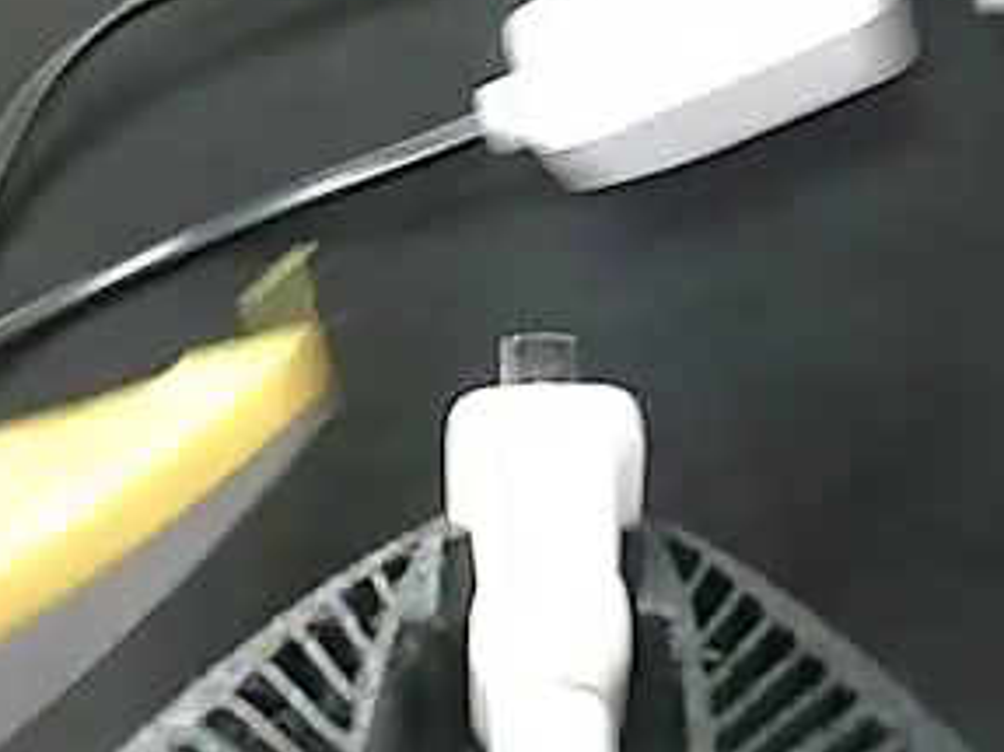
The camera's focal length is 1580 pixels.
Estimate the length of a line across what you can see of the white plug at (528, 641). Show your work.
True size ≈ 1.2 cm
Opposite edges: (470, 641), (631, 641)
Apparent size = 631 − 470 = 161 px
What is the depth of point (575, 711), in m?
0.118
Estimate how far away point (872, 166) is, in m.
0.233
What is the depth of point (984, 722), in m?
0.205
